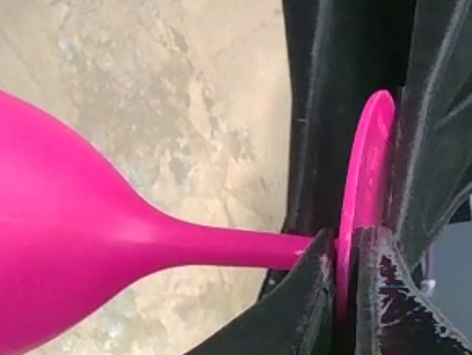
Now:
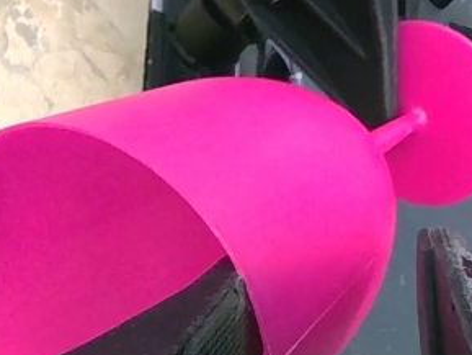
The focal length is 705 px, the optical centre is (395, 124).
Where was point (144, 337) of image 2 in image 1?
on the gripper
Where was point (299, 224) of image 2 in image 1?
moved
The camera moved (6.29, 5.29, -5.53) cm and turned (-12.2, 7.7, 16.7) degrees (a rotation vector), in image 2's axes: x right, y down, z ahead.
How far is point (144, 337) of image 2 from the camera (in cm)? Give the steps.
In image 1: it moves with the camera, so can't triangulate
Depth ≈ 8.8 cm
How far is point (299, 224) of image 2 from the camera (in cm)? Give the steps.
In image 1: it moved, so can't triangulate
Depth ≈ 12.8 cm
